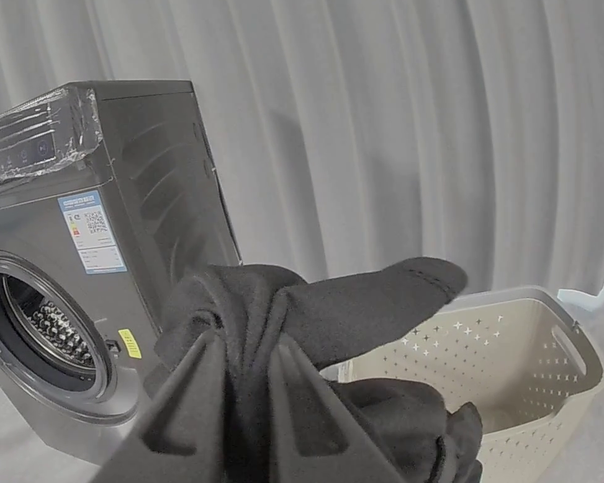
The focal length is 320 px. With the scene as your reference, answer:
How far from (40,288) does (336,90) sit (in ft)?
2.310

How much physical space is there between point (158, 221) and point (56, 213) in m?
0.146

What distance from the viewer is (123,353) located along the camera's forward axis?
1.483 ft

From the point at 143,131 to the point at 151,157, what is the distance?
42mm

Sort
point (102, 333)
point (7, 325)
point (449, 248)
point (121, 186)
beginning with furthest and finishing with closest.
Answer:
point (449, 248)
point (7, 325)
point (102, 333)
point (121, 186)

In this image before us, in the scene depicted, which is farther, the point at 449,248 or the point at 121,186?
the point at 449,248

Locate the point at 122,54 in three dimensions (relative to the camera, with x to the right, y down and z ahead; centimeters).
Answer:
(-43.9, -45.3, 62.4)

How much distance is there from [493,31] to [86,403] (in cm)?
114.2

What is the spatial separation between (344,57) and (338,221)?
0.384m

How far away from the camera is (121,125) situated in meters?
0.365

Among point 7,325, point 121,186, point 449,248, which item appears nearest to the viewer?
point 121,186

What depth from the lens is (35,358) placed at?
56.5cm

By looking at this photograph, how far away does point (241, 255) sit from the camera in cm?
82.0

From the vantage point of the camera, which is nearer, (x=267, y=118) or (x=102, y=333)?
(x=102, y=333)

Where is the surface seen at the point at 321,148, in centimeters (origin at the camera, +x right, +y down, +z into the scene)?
(4.8, -20.4, 70.3)

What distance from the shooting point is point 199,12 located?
568mm

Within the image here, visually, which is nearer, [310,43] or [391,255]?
[310,43]

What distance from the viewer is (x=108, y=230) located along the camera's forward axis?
0.347 m

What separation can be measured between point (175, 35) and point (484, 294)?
0.817 metres

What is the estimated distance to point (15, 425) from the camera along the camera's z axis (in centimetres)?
77.0

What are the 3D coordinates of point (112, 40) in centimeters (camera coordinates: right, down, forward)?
(-46.5, -48.9, 60.4)

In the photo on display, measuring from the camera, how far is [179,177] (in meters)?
0.531

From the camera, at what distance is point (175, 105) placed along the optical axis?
54.1cm
